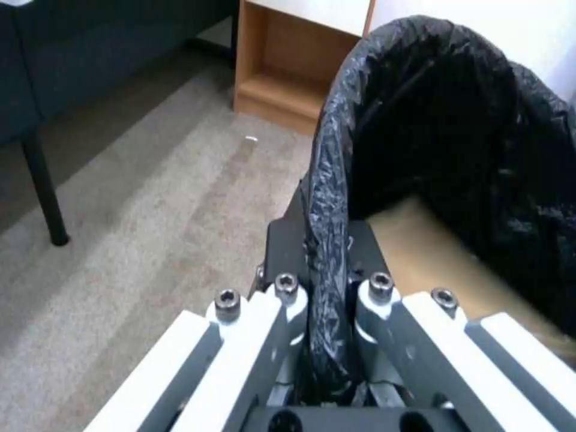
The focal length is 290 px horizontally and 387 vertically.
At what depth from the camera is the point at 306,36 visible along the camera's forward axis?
1.172 metres

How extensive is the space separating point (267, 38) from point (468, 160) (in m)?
1.147

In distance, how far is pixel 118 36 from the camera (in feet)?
1.864

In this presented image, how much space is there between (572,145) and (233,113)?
975mm

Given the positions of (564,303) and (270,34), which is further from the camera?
(270,34)

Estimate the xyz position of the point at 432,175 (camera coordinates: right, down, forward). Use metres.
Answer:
(0.108, -0.022, 0.216)

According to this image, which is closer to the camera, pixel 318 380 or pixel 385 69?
pixel 318 380

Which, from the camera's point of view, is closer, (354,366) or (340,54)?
(354,366)

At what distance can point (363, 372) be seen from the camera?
0.092m

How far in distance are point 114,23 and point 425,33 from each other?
594mm

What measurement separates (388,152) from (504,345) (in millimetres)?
141

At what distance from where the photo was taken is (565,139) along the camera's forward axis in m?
0.174

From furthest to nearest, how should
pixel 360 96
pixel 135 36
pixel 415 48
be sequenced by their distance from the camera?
1. pixel 135 36
2. pixel 415 48
3. pixel 360 96

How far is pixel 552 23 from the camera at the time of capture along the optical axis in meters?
1.057

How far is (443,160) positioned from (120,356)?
49.2 centimetres

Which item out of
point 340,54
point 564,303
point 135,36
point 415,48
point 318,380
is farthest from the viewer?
point 340,54

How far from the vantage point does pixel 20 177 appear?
652 mm

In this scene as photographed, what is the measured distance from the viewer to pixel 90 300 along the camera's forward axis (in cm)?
50.6

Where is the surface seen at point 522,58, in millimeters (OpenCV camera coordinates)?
(906, -450, 1109)

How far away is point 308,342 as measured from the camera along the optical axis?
0.091m

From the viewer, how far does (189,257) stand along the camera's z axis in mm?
608

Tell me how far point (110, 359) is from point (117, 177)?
37.8 cm

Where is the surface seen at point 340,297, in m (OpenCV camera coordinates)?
(0.017, 0.020, 0.093)
